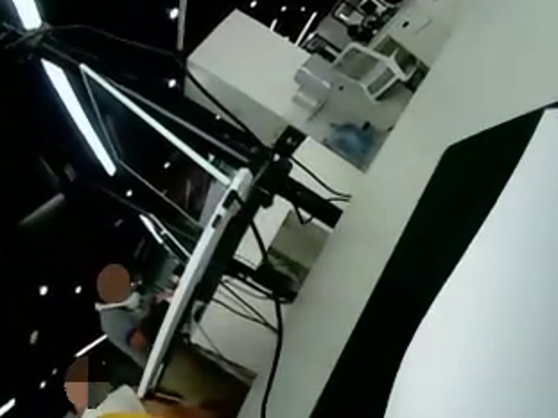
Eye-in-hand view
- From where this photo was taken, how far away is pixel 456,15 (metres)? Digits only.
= 2.049
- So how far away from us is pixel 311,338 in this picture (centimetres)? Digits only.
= 32.3
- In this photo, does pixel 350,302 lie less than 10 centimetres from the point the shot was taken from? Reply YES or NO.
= NO
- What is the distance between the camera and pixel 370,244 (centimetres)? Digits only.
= 32.9
